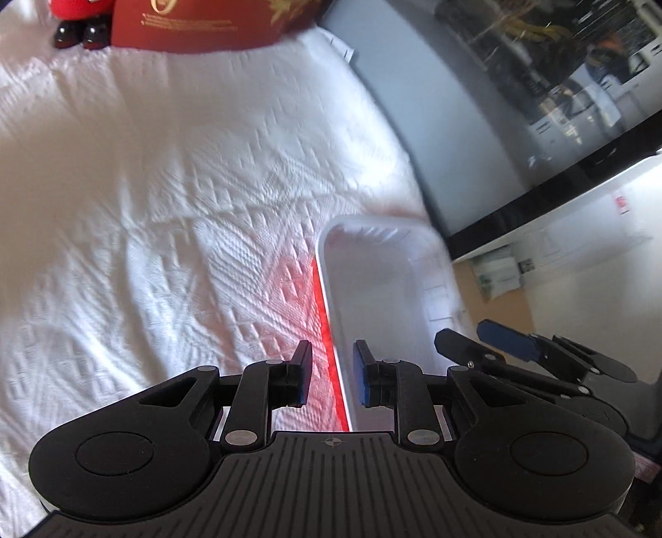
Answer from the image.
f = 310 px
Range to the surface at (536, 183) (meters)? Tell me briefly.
The estimated depth of the surface at (536, 183) from the camera is 0.173 m.

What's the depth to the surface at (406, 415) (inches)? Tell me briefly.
The surface at (406, 415) sits 2.7 in from the camera.

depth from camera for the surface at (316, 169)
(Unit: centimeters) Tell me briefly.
The depth of the surface at (316, 169) is 26.5 cm.

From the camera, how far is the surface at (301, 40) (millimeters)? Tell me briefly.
The surface at (301, 40) appears at a camera distance of 302 mm.

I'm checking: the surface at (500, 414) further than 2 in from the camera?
yep

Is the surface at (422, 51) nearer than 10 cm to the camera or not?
nope

